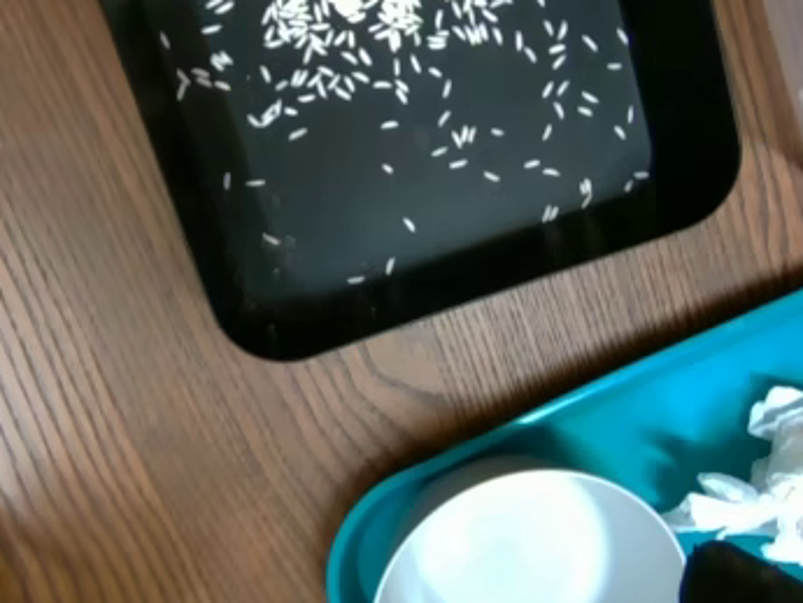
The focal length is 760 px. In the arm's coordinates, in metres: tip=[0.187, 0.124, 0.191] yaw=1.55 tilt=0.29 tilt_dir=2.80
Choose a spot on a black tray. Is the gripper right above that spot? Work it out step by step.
Black tray: at (299, 240)
Going straight down, the gripper lands at: (271, 298)
Offset right in the image ≈ 0.011 m
Offset up in the image ≈ 0.021 m
Image right, in the arm's axes = (cos(yaw), sin(yaw)) = (cos(1.55), sin(1.55)) = (0.021, 1.000)
Image up, in the arm's axes = (-sin(yaw), cos(yaw)) = (-1.000, 0.021)
Move = offset right × image right + offset up × image up = 0.011 × (0.021, 1.000) + 0.021 × (-1.000, 0.021) = (-0.021, 0.011) m
Target = tip + move = (0.187, 0.124) + (-0.021, 0.011) = (0.166, 0.135) m
Distance to move = √((-0.021)² + 0.011²) = 0.024 m
Lined up (within 0.02 m)? 0.024 ≥ 0.02, so no
